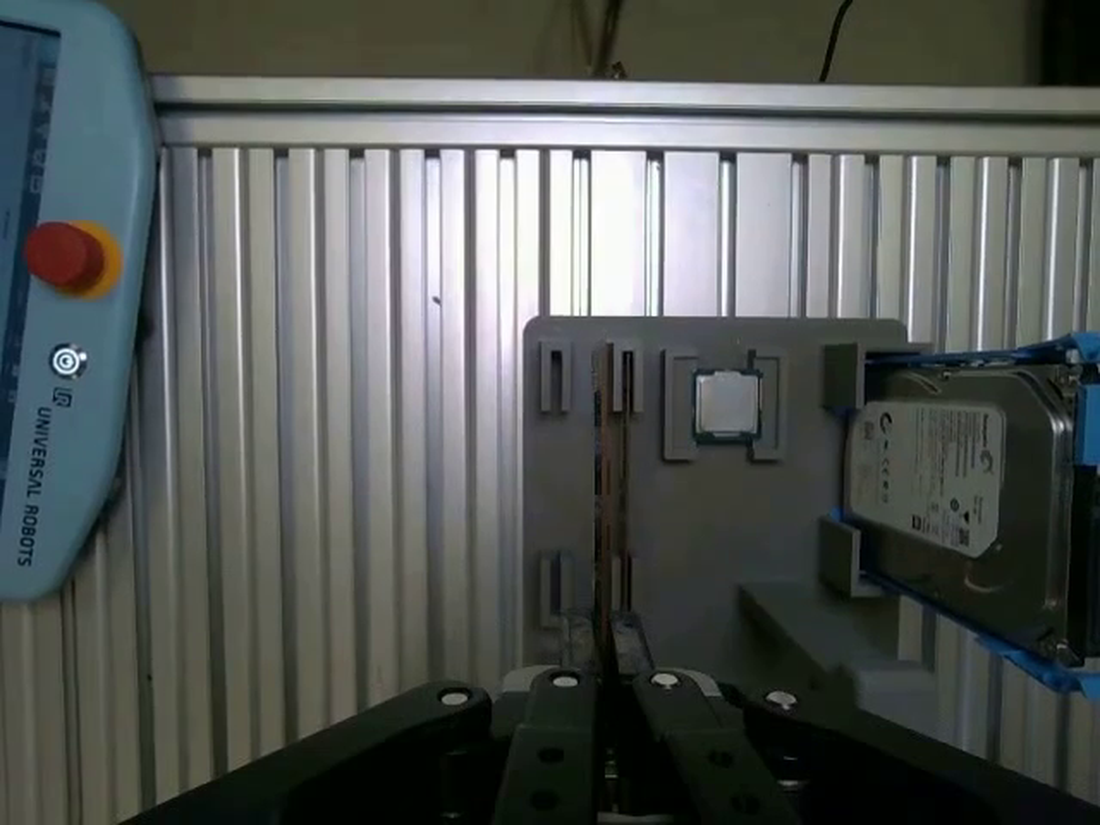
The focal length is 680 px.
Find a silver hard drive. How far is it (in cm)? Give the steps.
Pixel: (954, 499)
Edge pixels: (970, 366), (970, 624)
Apparent size = 624 - 366 = 258 px
True size: about 10.0 cm
Distance = focal length * true size / apparent size = 680 * 10.0 / 258 = 26.4 cm
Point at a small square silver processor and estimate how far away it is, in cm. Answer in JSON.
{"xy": [726, 408], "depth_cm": 35.0}
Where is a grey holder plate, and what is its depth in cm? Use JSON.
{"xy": [688, 550], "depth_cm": 36.5}
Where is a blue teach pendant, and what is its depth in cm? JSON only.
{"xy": [52, 310], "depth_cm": 32.5}
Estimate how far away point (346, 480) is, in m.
0.365
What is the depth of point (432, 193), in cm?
36.0
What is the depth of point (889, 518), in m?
0.317
